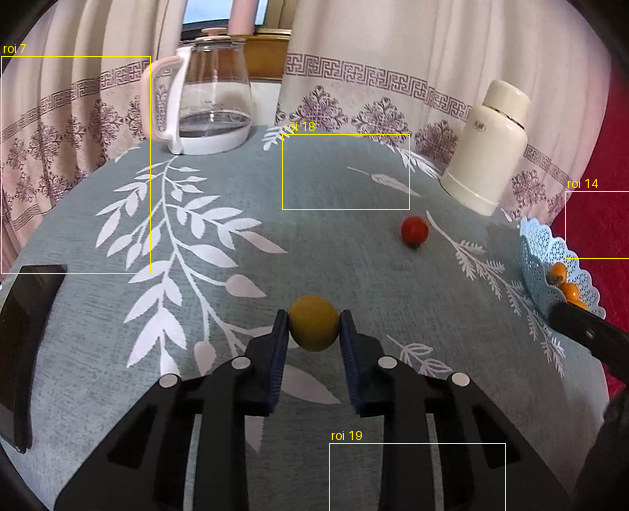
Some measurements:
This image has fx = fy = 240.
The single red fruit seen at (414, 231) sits 22cm from the camera.
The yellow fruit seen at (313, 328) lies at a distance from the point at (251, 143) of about 35cm.
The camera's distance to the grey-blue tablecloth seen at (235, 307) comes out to 15cm.
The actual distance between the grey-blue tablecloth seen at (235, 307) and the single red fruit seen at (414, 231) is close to 17cm.
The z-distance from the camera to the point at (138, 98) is 35cm.
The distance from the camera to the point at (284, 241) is 20cm.
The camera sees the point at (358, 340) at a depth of 9cm.
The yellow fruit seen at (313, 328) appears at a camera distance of 11cm.
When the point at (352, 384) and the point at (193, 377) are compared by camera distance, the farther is the point at (193, 377).
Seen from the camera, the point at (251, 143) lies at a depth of 36cm.
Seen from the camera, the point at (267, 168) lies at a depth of 30cm.
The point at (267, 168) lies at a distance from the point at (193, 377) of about 26cm.
